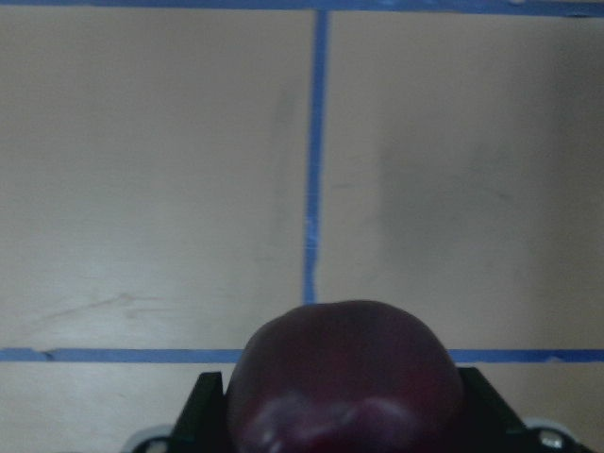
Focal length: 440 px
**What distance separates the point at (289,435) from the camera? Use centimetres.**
about 12.5 centimetres

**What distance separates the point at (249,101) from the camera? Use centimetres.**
about 28.5 centimetres

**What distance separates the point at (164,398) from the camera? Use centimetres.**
about 30.8 centimetres

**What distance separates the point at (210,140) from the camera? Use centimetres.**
about 28.7 centimetres

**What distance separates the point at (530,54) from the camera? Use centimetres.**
about 29.0 centimetres

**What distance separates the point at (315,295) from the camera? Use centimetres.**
about 30.4 centimetres

